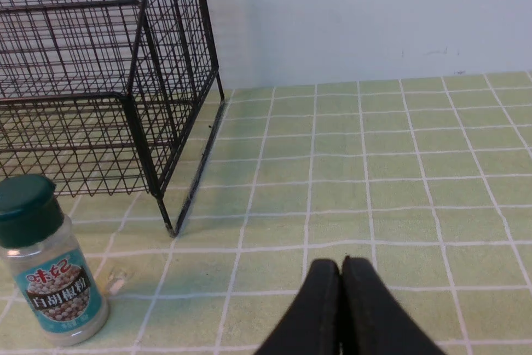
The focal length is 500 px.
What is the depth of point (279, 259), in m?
0.35
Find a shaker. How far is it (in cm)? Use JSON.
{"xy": [45, 262], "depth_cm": 26.9}
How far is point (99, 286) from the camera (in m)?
0.34
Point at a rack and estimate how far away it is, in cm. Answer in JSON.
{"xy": [89, 80], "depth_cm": 57.0}
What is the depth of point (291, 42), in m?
0.55
